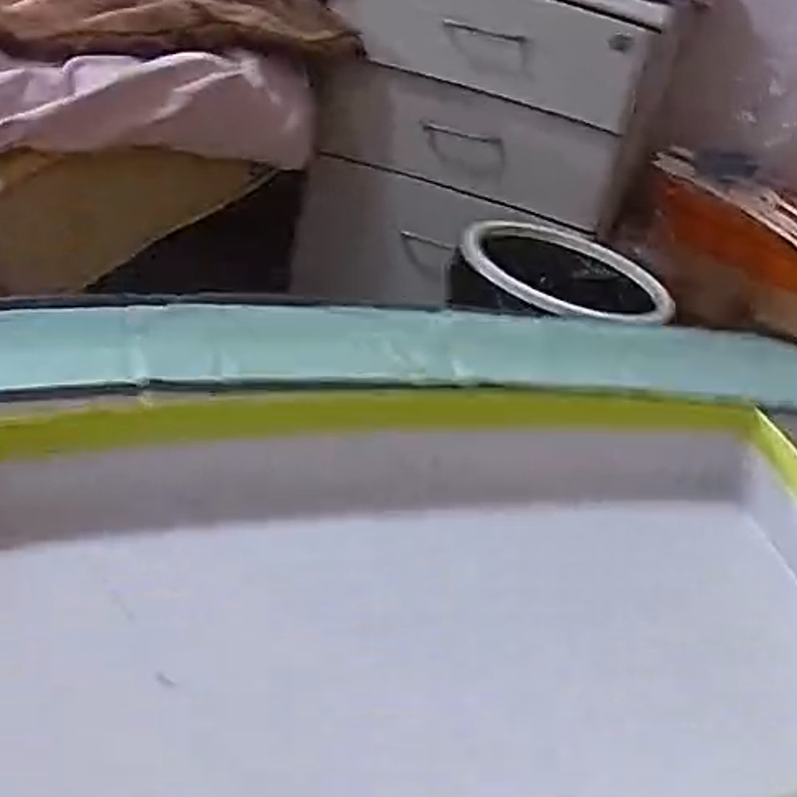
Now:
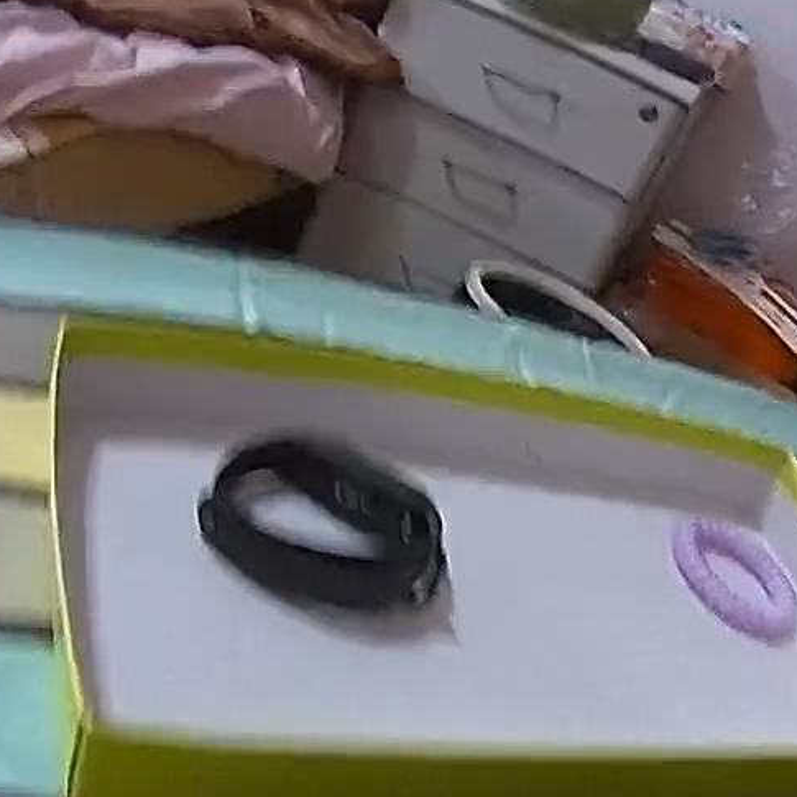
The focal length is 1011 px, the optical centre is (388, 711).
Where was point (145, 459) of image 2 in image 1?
[15, 567]
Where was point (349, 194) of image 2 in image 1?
[334, 173]
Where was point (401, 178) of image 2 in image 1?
[383, 148]
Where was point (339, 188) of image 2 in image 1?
[322, 168]
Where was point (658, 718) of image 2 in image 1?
[601, 773]
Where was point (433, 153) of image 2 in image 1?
[410, 118]
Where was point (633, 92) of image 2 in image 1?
[600, 24]
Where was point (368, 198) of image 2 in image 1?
[354, 173]
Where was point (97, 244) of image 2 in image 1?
out of view
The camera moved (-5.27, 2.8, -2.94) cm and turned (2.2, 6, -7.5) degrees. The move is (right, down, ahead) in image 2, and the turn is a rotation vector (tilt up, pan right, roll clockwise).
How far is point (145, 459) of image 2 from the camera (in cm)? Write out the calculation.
Match in image 1: (15, 567)
Lens distortion: too large to triangulate
Estimated depth ≈ 27.6 cm
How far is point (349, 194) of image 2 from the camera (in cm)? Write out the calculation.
Match in image 1: (334, 173)
Lens distortion: too large to triangulate
Estimated depth ≈ 120.6 cm
